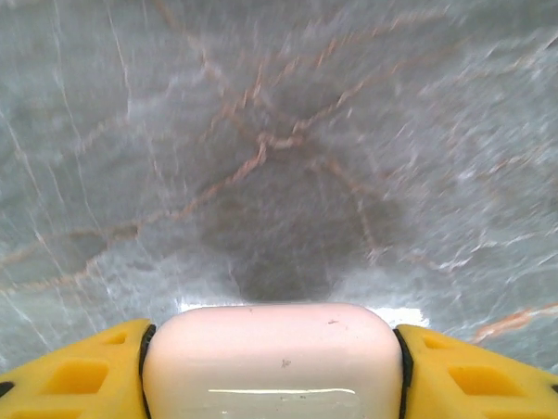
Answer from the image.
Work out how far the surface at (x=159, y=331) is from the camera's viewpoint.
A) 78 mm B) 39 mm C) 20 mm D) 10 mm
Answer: A) 78 mm
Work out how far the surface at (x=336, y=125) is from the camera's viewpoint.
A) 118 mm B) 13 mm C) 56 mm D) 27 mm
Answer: A) 118 mm
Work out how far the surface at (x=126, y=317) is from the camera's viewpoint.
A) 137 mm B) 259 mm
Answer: A) 137 mm
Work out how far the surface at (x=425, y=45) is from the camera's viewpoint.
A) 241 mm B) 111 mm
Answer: B) 111 mm
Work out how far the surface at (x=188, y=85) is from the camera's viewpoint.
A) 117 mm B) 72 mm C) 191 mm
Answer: A) 117 mm
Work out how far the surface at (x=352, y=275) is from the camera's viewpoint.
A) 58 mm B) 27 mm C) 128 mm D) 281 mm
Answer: C) 128 mm
